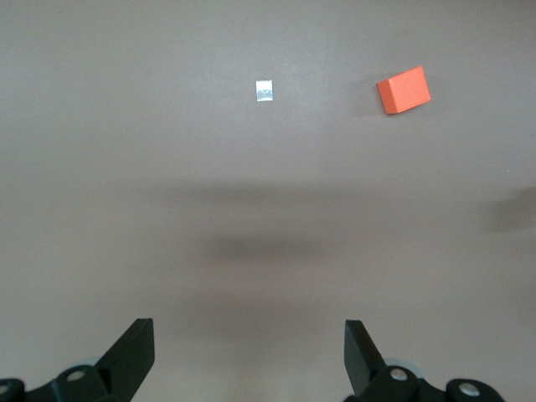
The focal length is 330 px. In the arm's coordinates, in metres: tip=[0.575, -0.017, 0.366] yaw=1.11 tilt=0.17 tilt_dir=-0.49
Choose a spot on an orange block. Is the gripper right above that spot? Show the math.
Orange block: pixel (404, 91)
Going straight down, the gripper lands at: (265, 184)
Gap right in the image ≈ 0.199 m
Gap up in the image ≈ 0.137 m
Image right, in the arm's axes = (cos(yaw), sin(yaw)) = (cos(1.11), sin(1.11)) = (0.445, 0.896)
Image up, in the arm's axes = (-sin(yaw), cos(yaw)) = (-0.896, 0.445)
Move = gap right * image right + gap up * image up = 0.199 * (0.445, 0.896) + 0.137 * (-0.896, 0.445) = (-0.034, 0.239) m
Target = tip + move = (0.575, -0.017) + (-0.034, 0.239) = (0.541, 0.222) m
Length of the move = sqrt((-0.034)^2 + 0.239^2) = 0.241 m
Lined up (within 0.02 m)? 0.241 >= 0.02, so no
